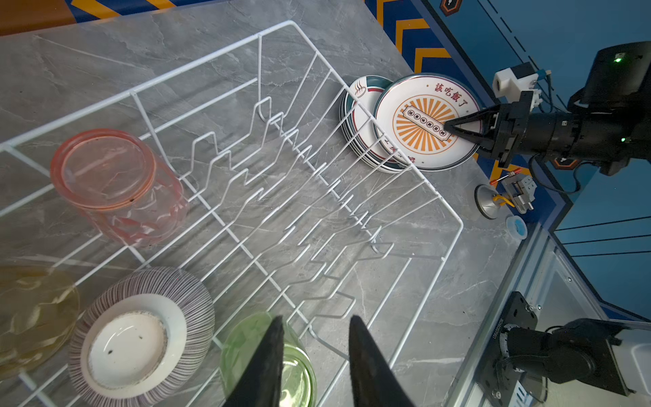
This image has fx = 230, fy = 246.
[INFO] farther one between the green tumbler at column 247, row 338 and the striped white bowl at column 141, row 338: The green tumbler
[INFO] foreground pick, the surface at column 365, row 164 vs the pink tumbler at column 116, row 183: The pink tumbler at column 116, row 183
[INFO] the surface at column 490, row 23 observed depth: 0.457 m
[INFO] farther one between the surface at column 102, row 379 and the surface at column 466, row 14: The surface at column 466, row 14
[INFO] spatial distance the surface at column 102, row 379 to the surface at column 235, row 19: 0.476 m
[INFO] the surface at column 232, row 314 depth estimate: 0.267 m
[INFO] distance between the pink tumbler at column 116, row 183 and the striped white bowl at column 141, row 338: 0.114 m
[INFO] range the surface at column 90, row 390 to the green tumbler at column 247, row 338: 0.114 m
